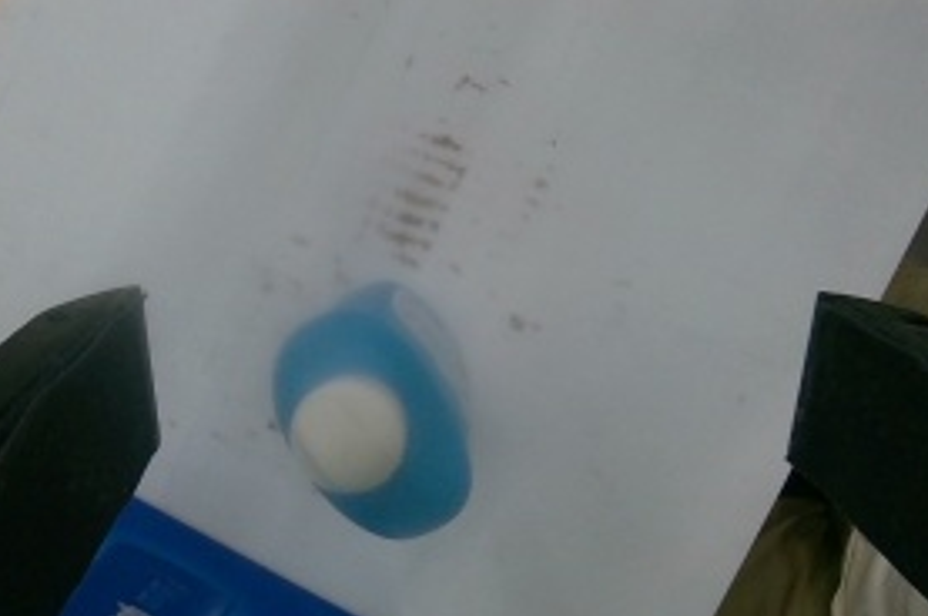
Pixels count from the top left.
Can you estimate how wide the white cap located at [346, 423] actually is (cm)? Number only.
3
